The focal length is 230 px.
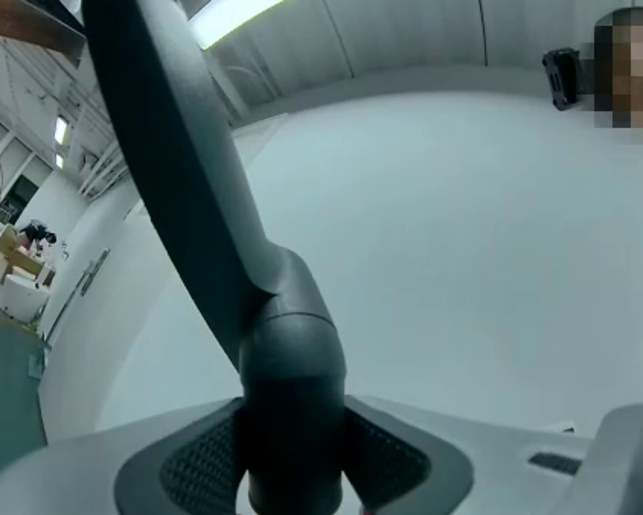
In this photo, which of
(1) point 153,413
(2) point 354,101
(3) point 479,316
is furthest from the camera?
(2) point 354,101

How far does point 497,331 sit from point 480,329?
0.096ft

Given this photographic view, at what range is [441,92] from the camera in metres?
0.836

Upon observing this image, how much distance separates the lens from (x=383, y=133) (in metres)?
0.759

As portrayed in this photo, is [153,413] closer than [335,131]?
Yes

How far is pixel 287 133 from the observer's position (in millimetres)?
1028

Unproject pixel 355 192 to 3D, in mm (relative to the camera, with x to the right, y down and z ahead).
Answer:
(94, -177, 626)

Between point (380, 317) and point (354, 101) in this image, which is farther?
point (354, 101)

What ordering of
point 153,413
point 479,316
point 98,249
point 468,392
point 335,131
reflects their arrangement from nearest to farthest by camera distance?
point 468,392 → point 479,316 → point 153,413 → point 335,131 → point 98,249

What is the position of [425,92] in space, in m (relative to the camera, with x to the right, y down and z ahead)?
(0.455, -0.715, 0.868)

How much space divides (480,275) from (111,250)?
5.740 ft

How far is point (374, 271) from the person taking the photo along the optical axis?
0.469 m

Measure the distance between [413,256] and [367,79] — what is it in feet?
4.025

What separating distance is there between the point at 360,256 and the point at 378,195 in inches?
7.56

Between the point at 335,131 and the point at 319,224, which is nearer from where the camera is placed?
the point at 319,224

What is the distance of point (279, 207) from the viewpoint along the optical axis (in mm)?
700

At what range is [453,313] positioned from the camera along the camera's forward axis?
372 millimetres

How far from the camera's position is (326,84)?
133.0 centimetres

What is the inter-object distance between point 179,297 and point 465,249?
77.3cm

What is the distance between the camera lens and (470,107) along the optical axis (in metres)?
0.713

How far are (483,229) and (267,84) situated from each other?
1703 millimetres

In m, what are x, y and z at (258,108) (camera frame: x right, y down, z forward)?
(-0.428, -1.088, 1.508)

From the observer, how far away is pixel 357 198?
0.611m
